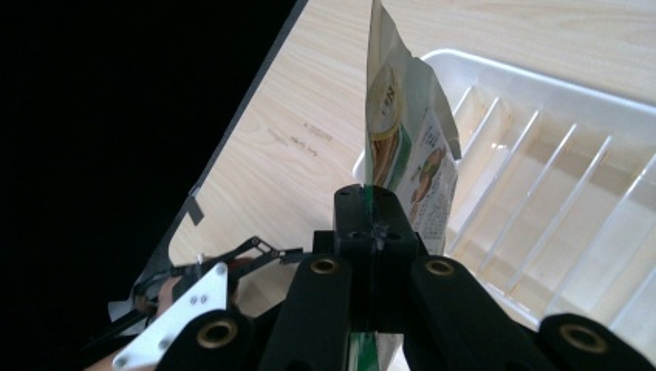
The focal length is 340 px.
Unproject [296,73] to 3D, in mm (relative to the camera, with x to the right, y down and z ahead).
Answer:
(-43, -153, 460)

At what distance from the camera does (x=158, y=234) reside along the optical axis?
96.7 cm

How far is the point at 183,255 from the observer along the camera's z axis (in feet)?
1.64

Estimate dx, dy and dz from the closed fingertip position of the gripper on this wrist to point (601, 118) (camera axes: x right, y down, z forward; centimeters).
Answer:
(16.9, -5.0, 10.4)

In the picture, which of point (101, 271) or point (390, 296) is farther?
point (101, 271)

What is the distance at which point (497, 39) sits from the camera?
1.080 feet

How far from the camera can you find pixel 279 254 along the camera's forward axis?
0.32 metres

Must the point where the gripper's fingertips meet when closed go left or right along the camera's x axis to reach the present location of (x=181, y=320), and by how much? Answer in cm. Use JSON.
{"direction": "left", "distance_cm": 11.5}

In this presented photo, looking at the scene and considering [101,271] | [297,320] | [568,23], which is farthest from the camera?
[101,271]

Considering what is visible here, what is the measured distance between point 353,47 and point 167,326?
35.8 centimetres

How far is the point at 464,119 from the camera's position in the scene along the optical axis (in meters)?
0.32

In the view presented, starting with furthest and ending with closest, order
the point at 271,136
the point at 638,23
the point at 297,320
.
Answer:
the point at 271,136 > the point at 638,23 > the point at 297,320

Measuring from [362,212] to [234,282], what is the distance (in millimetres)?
256

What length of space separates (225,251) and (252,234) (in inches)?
2.09

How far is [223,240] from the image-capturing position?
0.47 metres

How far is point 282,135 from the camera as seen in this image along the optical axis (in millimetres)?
450

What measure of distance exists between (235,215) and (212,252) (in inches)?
2.51

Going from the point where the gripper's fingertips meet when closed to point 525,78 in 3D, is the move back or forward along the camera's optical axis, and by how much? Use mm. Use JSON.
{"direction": "forward", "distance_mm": 116}

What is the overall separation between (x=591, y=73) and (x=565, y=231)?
0.14 m

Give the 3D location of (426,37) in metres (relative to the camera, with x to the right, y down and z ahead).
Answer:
(0.109, -0.162, 0.369)

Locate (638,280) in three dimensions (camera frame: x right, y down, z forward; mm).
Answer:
(225, 69, 242)

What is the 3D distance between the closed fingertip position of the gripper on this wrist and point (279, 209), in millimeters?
324

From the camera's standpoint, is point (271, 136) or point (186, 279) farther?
point (271, 136)

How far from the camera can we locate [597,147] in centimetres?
24.9

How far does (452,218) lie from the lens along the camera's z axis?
31.7 cm

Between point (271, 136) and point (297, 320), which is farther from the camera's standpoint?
point (271, 136)

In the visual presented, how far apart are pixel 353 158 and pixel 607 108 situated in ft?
0.76
